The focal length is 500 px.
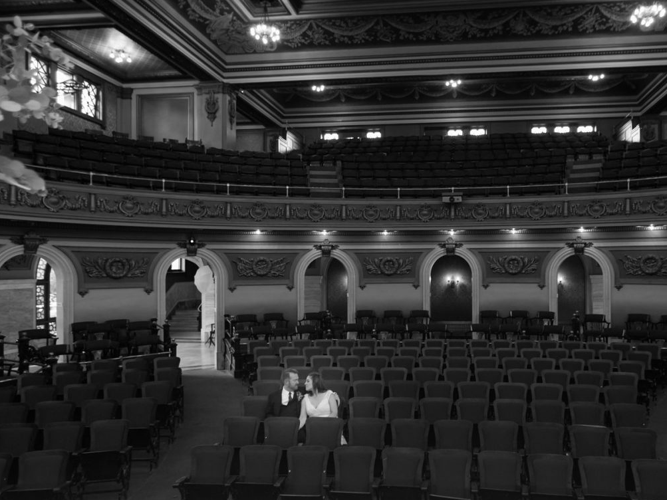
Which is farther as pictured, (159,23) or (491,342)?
(159,23)

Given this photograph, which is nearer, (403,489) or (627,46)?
(403,489)

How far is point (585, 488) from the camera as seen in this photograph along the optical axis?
430 centimetres

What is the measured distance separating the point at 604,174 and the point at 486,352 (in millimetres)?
7744

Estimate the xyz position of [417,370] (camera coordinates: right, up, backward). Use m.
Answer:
(1.42, -2.00, -8.20)

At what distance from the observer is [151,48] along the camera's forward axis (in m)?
15.8

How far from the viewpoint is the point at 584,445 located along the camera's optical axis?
5228 millimetres

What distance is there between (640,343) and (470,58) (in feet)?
34.8

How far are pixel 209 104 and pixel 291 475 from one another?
16.0 meters

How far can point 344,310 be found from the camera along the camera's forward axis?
68.0ft

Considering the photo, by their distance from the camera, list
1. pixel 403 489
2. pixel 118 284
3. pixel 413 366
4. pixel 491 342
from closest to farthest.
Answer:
1. pixel 403 489
2. pixel 413 366
3. pixel 491 342
4. pixel 118 284

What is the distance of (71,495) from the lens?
18.6 ft

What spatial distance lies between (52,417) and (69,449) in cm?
118

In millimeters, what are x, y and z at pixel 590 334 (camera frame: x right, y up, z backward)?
(7133, -2353, -12963)

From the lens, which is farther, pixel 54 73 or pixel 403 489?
pixel 54 73

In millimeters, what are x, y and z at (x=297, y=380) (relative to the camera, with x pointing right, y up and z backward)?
(-419, -1660, -6469)

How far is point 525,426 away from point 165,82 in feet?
60.1

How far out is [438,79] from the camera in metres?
17.2

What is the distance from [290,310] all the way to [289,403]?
30.6 ft

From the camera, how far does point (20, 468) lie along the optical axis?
537cm

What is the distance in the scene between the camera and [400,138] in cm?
2103

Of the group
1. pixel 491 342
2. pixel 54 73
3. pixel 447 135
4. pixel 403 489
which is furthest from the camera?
pixel 447 135

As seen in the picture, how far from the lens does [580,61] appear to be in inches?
608
